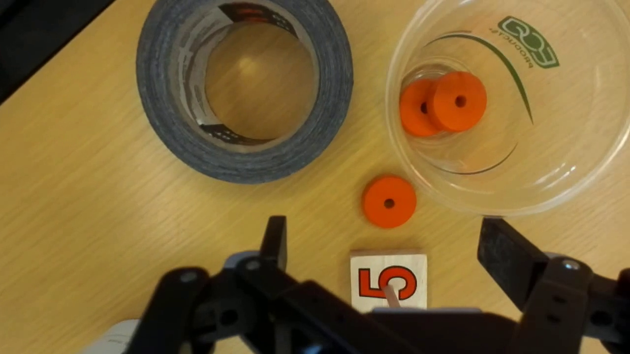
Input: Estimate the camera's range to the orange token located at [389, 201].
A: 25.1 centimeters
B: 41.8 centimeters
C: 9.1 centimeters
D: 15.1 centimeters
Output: A
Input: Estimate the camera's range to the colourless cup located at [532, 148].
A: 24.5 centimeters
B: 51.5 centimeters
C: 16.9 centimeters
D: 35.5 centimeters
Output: A
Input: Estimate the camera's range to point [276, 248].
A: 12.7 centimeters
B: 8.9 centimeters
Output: A
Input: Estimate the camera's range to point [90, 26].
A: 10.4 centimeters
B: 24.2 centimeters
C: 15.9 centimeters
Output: B
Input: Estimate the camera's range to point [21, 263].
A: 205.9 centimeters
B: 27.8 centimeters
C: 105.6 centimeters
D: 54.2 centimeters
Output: B
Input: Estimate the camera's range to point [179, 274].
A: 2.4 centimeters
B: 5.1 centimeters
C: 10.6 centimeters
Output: C
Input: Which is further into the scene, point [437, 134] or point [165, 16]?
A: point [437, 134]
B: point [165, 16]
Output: A
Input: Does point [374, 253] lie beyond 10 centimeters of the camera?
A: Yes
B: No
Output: A
